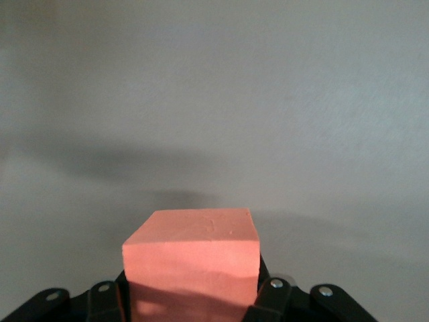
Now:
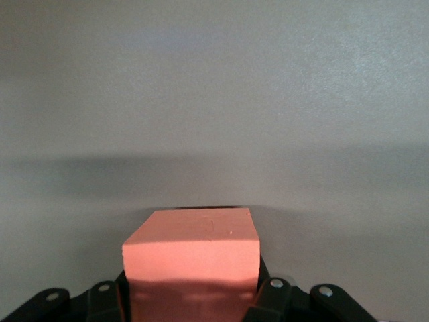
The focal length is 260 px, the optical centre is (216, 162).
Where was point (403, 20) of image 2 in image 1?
[311, 150]
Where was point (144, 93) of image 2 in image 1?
[131, 153]
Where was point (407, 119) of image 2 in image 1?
[303, 215]
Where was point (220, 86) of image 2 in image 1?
[182, 162]
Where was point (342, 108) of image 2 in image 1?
[261, 197]
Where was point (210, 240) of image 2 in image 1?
moved
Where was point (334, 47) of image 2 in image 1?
[263, 156]
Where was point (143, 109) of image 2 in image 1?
[128, 163]
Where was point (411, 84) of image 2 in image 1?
[310, 193]
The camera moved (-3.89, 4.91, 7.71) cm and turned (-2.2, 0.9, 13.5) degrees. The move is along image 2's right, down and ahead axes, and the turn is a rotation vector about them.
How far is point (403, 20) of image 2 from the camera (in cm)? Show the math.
In image 1: (311, 150)
Lens distortion: small
Corrected for the turn = (311, 150) rotated by (2.2, -0.9, -13.5) degrees = (300, 119)
Disparity in x = 300 - 403 = -103 px
Pixels from centre = 300 - 216 = 84 px
Depth = (focal length * move right - pixels from centre * move ahead) / disparity = (260 * (-3.89) - 84 * 7.71) / (-103) = (-1011.4 - 647.64) / (-103) = -1659.04 / (-103) = 16.1 cm
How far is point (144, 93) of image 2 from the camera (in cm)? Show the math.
In image 1: (131, 153)
Lens distortion: small
Corrected for the turn = (131, 153) rotated by (2.2, -0.9, -13.5) degrees = (126, 164)
Disparity in y = 164 - 93 = 71 px
Pixels from centre = 164 - 162 = 2 px
Depth = (focal length * move down - pixels from centre * move ahead) / disparity = (260 * 4.91 - 2 * 7.71) / 71 = (1276.6 - 15.42) / 71 = 1261.18 / 71 = 17.8 cm
